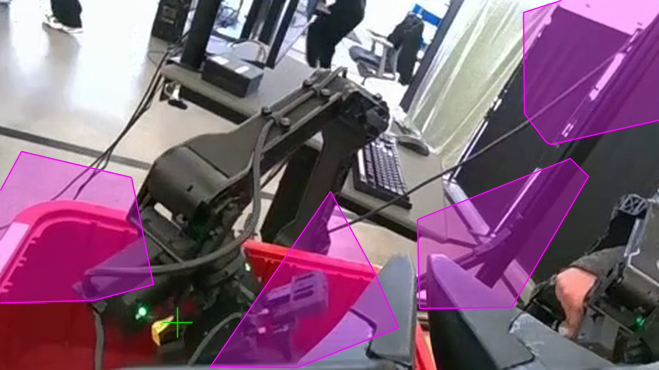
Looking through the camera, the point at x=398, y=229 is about 112.4 centimetres away.
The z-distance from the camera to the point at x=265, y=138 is 45.3 centimetres.
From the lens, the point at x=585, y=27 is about 318.6 centimetres away.
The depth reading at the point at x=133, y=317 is 39.8 centimetres.
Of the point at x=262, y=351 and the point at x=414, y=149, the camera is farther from the point at x=414, y=149.
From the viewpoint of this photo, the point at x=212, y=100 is 113.5 centimetres away.
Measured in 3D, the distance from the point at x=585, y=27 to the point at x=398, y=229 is 298.3 centimetres.
